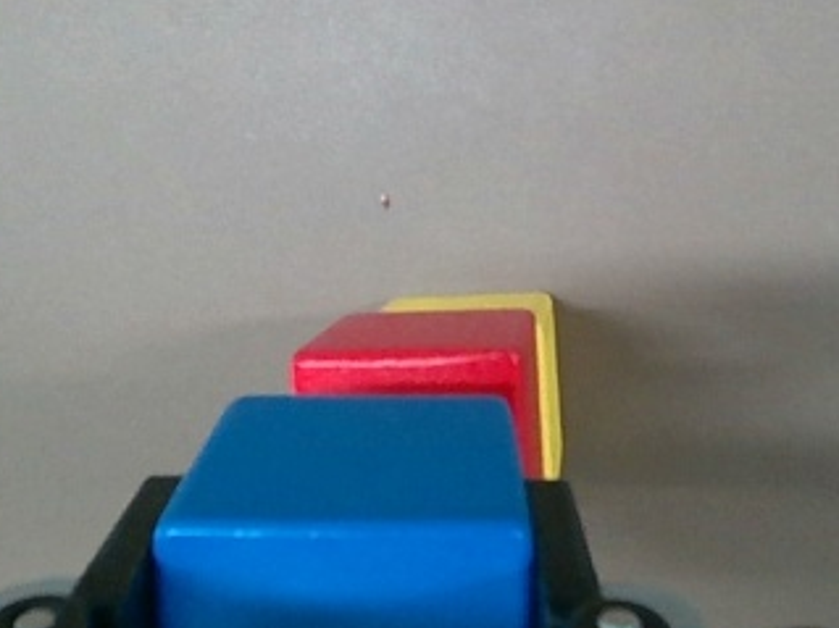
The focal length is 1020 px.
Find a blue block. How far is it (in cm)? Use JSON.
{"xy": [345, 542], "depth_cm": 12.3}
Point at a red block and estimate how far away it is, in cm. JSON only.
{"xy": [374, 353], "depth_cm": 20.8}
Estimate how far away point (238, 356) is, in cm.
31.7
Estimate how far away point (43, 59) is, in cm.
32.1
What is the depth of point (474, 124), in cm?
30.3
